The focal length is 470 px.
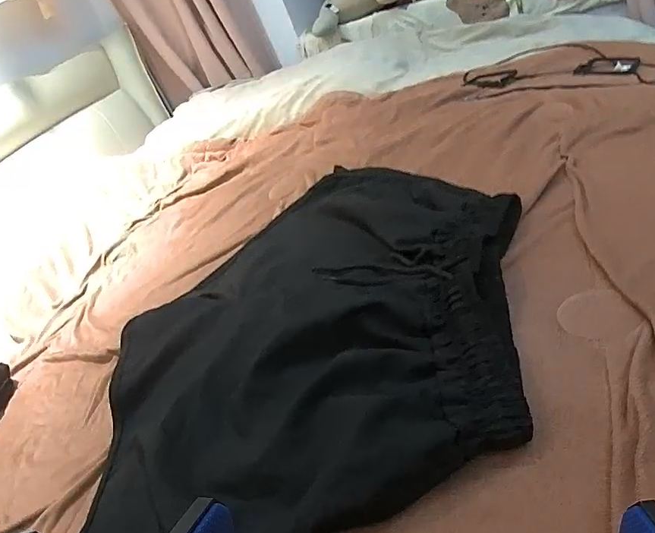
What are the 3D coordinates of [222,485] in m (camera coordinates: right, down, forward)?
(-0.090, 0.168, 0.349)

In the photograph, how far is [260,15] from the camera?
212.8cm

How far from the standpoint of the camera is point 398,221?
505mm

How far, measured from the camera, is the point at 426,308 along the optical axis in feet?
1.246

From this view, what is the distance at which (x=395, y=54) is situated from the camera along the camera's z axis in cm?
161.5

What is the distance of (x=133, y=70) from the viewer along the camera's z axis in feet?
7.731

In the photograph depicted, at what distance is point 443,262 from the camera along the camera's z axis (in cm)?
41.2

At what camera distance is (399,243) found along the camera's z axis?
46.8 cm

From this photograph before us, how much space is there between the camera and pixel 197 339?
501 millimetres

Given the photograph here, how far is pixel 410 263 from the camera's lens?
1.414ft

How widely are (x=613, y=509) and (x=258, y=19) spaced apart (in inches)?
95.40

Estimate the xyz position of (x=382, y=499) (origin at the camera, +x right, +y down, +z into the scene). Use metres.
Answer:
(0.031, 0.145, 0.276)

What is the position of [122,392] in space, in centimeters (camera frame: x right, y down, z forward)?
(-22.7, 12.3, 47.7)
